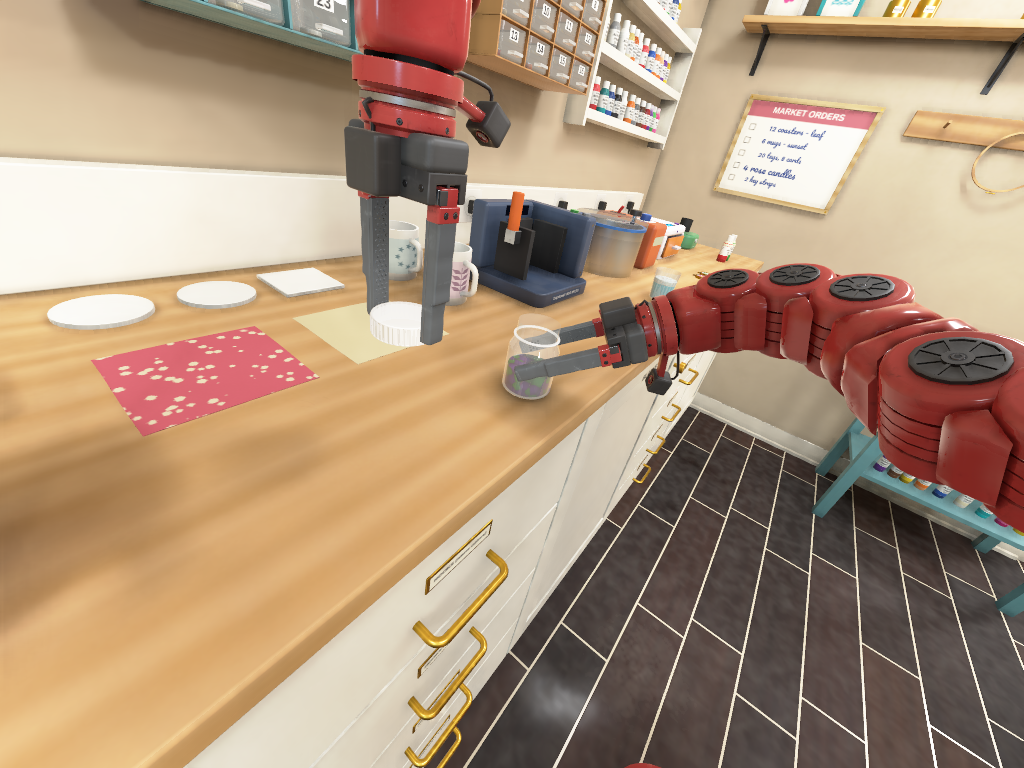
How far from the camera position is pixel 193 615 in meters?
0.23

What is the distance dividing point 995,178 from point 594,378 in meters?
1.90

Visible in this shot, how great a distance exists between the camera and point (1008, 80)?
128.1 centimetres

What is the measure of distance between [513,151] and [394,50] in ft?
3.40

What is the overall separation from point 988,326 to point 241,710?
2.38 metres

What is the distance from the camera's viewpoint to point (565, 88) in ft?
3.27

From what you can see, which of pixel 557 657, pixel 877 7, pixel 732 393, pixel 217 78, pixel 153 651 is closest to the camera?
pixel 153 651

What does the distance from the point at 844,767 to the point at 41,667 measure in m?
1.50

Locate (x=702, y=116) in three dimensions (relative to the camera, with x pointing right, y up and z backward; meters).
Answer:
(0.879, 1.235, -1.799)

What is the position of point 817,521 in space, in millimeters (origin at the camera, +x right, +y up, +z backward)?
(1285, -578, -1639)

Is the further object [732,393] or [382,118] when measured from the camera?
[732,393]

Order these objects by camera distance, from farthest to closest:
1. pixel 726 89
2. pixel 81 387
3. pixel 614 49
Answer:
pixel 726 89
pixel 614 49
pixel 81 387

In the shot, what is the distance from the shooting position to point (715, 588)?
4.229 ft

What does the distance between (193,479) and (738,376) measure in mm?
2297

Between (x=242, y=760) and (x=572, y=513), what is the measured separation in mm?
632

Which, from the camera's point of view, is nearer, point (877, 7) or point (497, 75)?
point (497, 75)

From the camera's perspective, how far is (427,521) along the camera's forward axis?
31.6 centimetres

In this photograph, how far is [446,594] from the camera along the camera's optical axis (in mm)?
414

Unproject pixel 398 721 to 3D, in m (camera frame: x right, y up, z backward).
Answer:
(-0.140, -0.416, -0.481)

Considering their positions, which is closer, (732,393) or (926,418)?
(926,418)

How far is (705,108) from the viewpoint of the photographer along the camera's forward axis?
178.2 centimetres

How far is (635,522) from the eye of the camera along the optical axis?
1468 millimetres

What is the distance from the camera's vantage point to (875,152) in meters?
1.51
